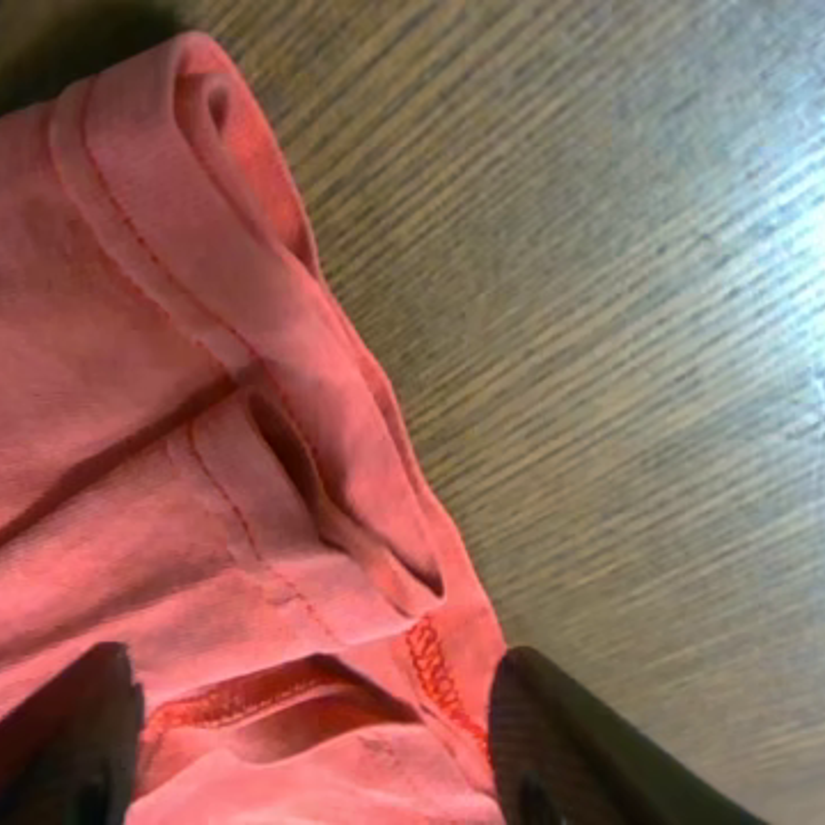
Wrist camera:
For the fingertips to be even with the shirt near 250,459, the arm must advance 3.3 cm.
